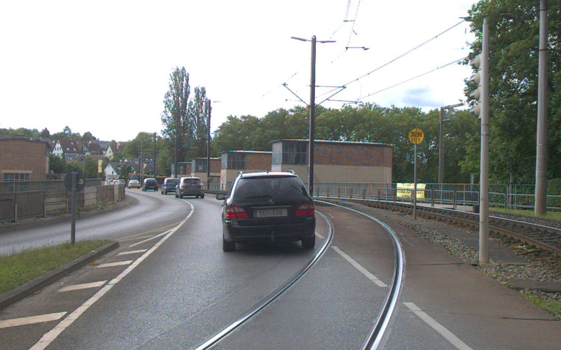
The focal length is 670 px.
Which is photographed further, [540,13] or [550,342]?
[540,13]

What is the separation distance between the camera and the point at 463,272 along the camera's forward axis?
32.8ft

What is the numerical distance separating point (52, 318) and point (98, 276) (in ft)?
11.4

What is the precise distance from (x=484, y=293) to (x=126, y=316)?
167 inches

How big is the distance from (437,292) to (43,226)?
672 inches

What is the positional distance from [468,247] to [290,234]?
5.46m

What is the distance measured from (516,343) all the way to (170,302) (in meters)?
4.14

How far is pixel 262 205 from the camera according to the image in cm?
1123

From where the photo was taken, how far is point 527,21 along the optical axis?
33.0 meters

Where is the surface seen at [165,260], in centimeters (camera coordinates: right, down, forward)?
(-217, 153, 1274)

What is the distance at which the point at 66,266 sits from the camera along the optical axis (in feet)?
37.3

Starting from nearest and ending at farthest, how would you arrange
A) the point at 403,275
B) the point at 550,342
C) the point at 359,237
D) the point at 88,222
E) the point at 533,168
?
the point at 550,342 → the point at 403,275 → the point at 359,237 → the point at 88,222 → the point at 533,168

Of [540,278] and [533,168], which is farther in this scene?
[533,168]

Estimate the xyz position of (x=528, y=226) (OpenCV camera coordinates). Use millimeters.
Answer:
(7711, 1525, 20625)

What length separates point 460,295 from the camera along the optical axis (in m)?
8.13

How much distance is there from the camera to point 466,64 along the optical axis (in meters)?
33.2

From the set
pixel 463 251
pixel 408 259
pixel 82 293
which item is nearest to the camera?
pixel 82 293

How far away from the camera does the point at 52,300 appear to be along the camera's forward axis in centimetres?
881

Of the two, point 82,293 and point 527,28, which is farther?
point 527,28

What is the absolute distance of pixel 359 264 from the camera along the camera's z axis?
1120cm

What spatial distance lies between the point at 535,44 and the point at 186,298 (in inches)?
992

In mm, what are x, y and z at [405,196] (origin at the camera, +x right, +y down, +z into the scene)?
(8335, 1366, 44421)

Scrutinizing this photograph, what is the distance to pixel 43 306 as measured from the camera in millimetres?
8389
